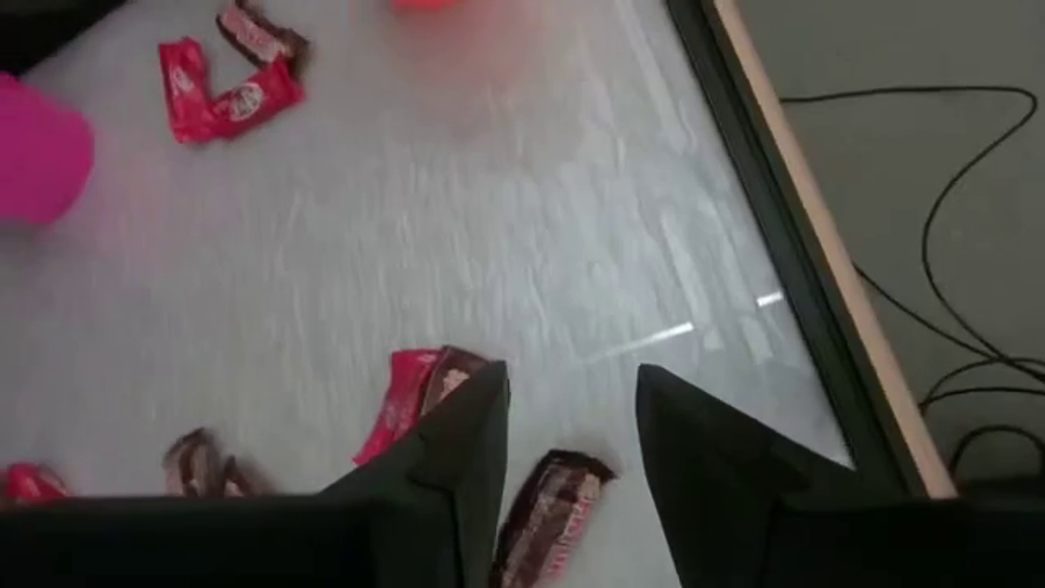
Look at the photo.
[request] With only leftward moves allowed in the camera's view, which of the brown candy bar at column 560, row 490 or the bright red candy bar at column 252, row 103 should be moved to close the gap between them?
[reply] the brown candy bar
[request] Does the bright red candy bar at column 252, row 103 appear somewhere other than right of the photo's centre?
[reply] yes
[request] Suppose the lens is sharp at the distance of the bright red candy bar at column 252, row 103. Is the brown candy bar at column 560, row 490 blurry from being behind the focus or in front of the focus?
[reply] in front of the focus
